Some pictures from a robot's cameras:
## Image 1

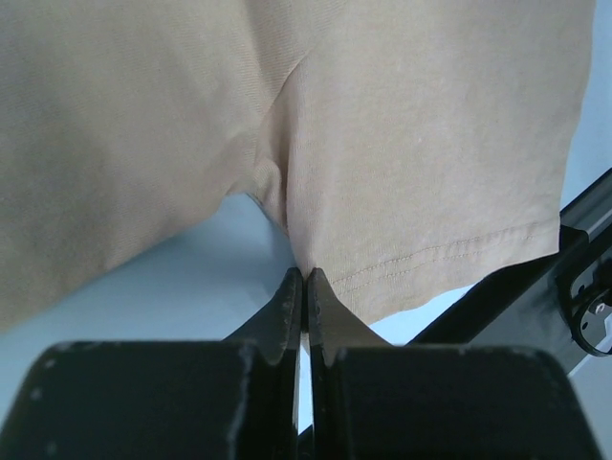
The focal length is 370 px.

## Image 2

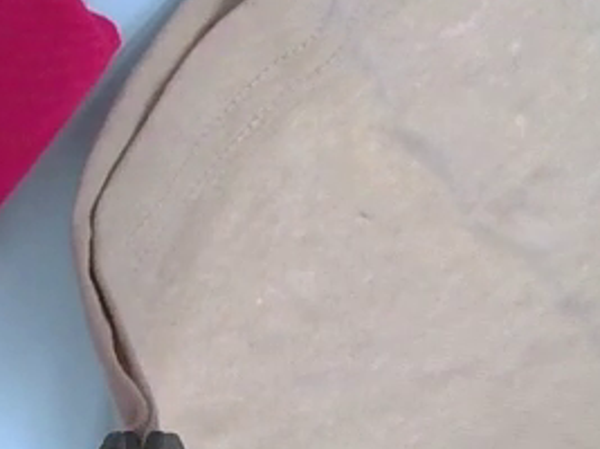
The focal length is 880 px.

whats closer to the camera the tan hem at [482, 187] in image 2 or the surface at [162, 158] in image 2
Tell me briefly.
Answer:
That's the surface at [162, 158] in image 2.
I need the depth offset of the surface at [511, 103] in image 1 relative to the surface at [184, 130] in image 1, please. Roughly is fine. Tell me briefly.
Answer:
Roughly 58 mm.
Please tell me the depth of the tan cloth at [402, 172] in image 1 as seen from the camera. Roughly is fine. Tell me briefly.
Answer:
Estimated at 159 mm.
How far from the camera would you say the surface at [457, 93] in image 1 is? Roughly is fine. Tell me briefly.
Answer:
The surface at [457, 93] in image 1 sits about 156 mm away.
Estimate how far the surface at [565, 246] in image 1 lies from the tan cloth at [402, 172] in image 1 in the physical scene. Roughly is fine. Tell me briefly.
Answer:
Somewhere around 152 mm.
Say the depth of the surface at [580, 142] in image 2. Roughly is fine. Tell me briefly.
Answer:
Close to 248 mm.
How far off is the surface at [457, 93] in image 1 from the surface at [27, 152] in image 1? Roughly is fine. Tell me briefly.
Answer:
It comes to 154 mm.
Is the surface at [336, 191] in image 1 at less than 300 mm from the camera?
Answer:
yes
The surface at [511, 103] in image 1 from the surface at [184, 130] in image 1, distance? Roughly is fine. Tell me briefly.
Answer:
About 147 mm apart.
